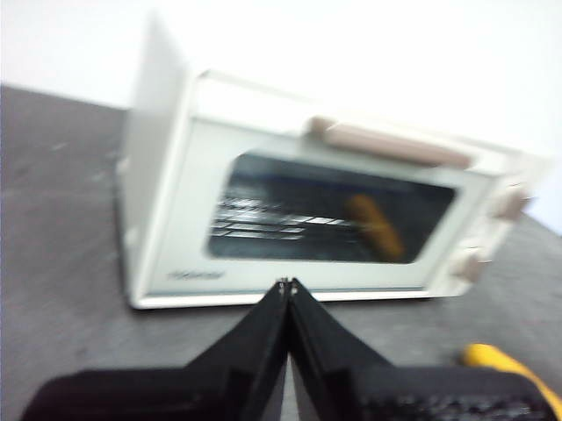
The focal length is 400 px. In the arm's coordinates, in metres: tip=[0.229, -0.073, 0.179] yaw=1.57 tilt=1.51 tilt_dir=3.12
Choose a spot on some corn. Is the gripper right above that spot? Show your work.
Corn: pixel (496, 358)
Where the gripper would land: below the image
Gap right in the image ≈ 0.255 m
Gap up in the image ≈ 0.190 m
Image right, in the arm's axes = (cos(yaw), sin(yaw)) = (cos(1.57), sin(1.57)) = (0.001, 1.000)
Image up, in the arm's axes = (-sin(yaw), cos(yaw)) = (-1.000, 0.001)
Move = gap right × image right + gap up × image up = 0.255 × (0.001, 1.000) + 0.190 × (-1.000, 0.001) = (-0.190, 0.255) m
Goal = tip + move = (0.229, -0.073) + (-0.190, 0.255) = (0.039, 0.182) m
Distance to move = √((-0.190)² + 0.255²) = 0.318 m
Lined up (within 0.02 m)? 0.318 ≥ 0.02, so no
